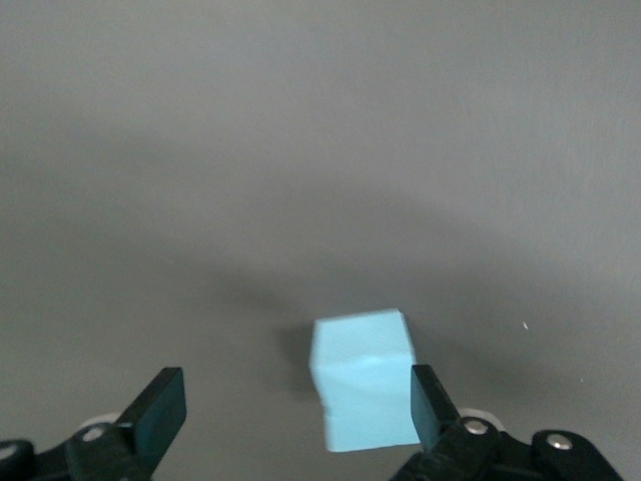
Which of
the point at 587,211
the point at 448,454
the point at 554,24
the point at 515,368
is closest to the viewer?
the point at 448,454

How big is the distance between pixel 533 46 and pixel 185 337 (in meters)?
0.302

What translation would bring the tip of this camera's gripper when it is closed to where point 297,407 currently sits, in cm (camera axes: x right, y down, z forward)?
(-1.0, 6.6, 14.0)

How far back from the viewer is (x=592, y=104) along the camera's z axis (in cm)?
23.7

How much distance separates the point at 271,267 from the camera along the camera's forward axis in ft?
0.899

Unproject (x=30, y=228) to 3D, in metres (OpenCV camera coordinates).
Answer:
(-0.210, -0.011, 0.275)

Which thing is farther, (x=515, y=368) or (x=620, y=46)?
(x=515, y=368)

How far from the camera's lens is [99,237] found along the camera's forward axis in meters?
0.274

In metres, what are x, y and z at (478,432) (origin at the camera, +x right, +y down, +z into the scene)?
(0.041, 0.050, 0.103)

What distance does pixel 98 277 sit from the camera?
28.2 centimetres

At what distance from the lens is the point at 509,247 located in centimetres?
26.3

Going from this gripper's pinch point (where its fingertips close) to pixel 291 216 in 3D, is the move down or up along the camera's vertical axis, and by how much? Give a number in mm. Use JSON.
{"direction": "up", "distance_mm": 81}

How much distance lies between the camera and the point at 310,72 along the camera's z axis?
0.238 metres

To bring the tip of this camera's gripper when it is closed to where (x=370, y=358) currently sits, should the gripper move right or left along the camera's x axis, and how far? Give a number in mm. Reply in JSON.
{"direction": "right", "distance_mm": 38}

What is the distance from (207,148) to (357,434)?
206 millimetres

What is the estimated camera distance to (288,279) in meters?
0.276

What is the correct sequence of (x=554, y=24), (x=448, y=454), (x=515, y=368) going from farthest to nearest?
(x=515, y=368)
(x=554, y=24)
(x=448, y=454)

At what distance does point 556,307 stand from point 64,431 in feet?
1.320

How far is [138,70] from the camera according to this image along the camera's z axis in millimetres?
243

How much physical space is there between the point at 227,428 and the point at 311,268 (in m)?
0.155

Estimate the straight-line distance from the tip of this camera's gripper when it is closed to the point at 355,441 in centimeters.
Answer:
10.5

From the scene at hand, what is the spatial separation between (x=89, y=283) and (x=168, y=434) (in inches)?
7.62

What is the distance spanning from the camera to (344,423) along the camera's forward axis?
0.240m

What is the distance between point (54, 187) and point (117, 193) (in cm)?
4.5

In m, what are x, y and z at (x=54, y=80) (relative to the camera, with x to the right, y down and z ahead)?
(-0.172, -0.105, 0.247)

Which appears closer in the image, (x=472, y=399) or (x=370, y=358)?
(x=370, y=358)

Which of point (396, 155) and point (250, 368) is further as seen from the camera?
point (250, 368)
